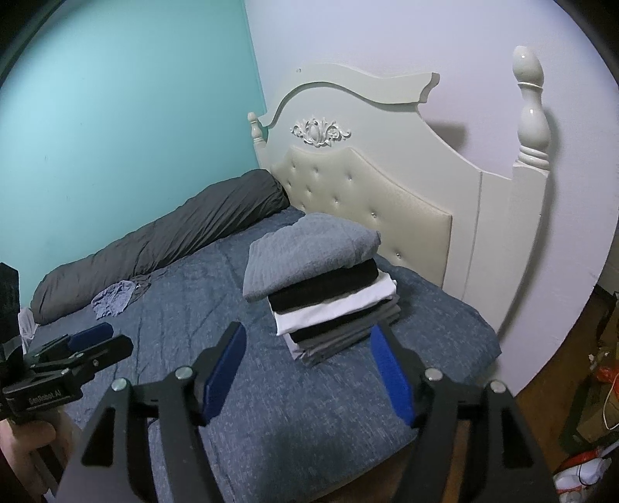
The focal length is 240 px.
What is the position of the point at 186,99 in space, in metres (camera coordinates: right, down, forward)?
(-0.725, -0.975, 1.006)

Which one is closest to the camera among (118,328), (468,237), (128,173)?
(468,237)

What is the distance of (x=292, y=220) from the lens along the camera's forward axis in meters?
1.10

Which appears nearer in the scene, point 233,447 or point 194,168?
point 233,447

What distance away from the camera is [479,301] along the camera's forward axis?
0.46 metres

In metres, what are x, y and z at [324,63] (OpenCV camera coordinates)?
(0.044, -0.583, 0.504)

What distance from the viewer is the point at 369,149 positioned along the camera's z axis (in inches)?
22.88

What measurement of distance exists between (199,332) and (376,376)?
1.736 feet

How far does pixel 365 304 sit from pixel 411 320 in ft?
0.52

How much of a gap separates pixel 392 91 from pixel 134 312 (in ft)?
3.81

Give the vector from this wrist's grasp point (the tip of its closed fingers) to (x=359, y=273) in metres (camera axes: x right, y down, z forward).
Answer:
(0.092, -0.019, 0.306)

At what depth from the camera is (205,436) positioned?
1.224ft

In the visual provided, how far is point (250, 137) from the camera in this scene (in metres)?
1.32

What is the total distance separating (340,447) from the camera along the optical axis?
322 millimetres

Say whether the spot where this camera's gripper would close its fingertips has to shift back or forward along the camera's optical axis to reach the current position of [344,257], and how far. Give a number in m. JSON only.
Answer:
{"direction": "forward", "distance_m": 0.272}

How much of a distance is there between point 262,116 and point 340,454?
1.34m

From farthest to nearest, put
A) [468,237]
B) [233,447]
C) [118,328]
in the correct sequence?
[118,328] → [468,237] → [233,447]

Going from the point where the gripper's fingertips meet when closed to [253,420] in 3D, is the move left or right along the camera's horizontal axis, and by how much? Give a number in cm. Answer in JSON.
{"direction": "left", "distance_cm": 11.6}

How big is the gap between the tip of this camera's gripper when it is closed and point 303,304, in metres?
0.31

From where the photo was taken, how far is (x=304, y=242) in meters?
0.44

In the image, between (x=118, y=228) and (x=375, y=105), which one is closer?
(x=375, y=105)

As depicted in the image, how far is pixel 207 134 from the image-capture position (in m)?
1.18

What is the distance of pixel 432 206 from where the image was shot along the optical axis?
1.594 feet

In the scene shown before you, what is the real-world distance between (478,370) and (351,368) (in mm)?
283

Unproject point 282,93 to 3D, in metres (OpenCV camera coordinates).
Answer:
(-0.107, -0.690, 0.774)

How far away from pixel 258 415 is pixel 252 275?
0.29 meters

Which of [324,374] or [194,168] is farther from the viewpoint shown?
[194,168]
